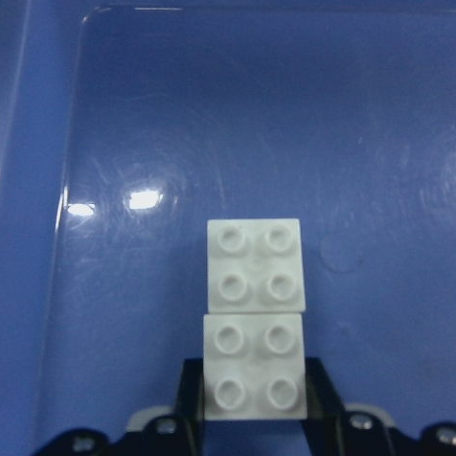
If I'm the end effector, what's the offset to the blue tray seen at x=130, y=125 from my fingertips?
a) 0.049 m right, 0.098 m up, 0.034 m forward
b) 0.049 m right, 0.098 m down, 0.034 m forward
c) 0.049 m left, 0.098 m down, 0.034 m forward
d) 0.049 m left, 0.098 m up, 0.034 m forward
d

Gripper-to-white block seen at x=256, y=271 alignment offset, please.
a) 0.000 m right, 0.045 m up
b) 0.000 m right, 0.045 m down
a

What's the camera's distance to the white block seen at x=256, y=271?
a) 0.262 m
b) 0.081 m
c) 0.045 m
d) 0.146 m
d

